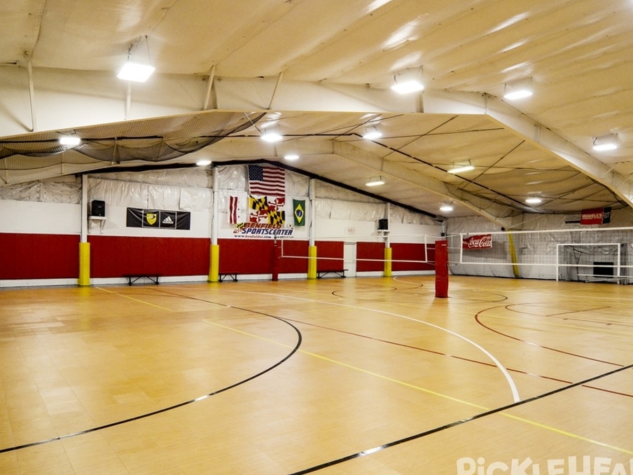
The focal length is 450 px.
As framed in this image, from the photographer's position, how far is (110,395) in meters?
4.06

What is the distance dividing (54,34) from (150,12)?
4.78ft

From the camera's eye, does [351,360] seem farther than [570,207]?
No

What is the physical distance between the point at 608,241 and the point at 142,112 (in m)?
21.9

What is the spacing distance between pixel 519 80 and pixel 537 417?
818cm

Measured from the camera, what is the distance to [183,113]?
8.71 m

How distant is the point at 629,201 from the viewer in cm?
1708

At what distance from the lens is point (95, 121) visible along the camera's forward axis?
7925 millimetres

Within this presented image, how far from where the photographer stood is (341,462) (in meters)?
2.90

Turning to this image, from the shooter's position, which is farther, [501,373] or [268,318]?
[268,318]

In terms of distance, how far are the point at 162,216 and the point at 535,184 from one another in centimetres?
1503

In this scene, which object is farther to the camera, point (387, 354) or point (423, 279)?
point (423, 279)

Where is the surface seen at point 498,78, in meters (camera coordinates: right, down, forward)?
(3.83, -3.38, 9.76)

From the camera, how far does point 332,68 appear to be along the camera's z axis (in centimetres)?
880

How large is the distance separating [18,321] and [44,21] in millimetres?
5265

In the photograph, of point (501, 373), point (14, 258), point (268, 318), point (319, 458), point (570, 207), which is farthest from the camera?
point (570, 207)

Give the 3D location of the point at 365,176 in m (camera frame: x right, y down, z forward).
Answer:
(2.23, -2.82, 20.78)

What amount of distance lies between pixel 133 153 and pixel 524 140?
11083 millimetres

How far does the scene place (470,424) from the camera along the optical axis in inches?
142

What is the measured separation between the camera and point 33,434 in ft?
10.4

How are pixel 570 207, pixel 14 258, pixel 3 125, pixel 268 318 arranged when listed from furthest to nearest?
pixel 570 207
pixel 14 258
pixel 268 318
pixel 3 125

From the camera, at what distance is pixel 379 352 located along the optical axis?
19.7 ft

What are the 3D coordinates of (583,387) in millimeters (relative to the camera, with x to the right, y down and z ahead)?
(2664, 1505, 4676)
